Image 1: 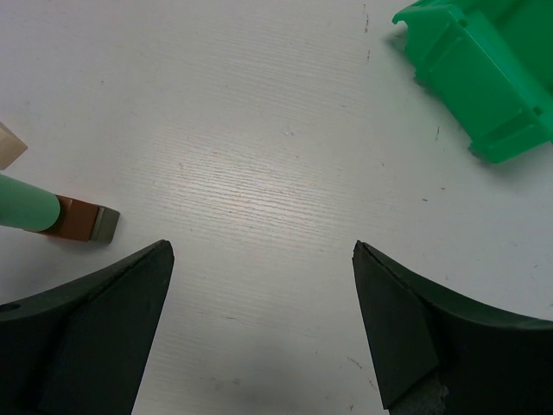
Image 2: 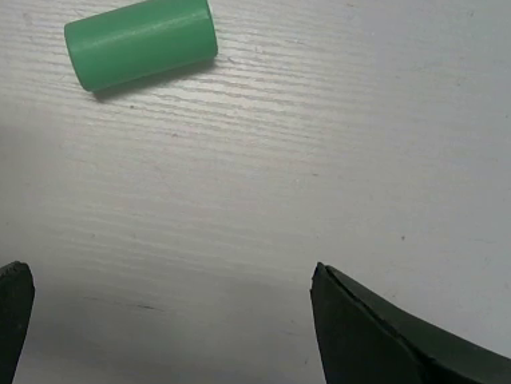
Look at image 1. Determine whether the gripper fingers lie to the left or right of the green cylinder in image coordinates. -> Right.
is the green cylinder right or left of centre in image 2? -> Left.
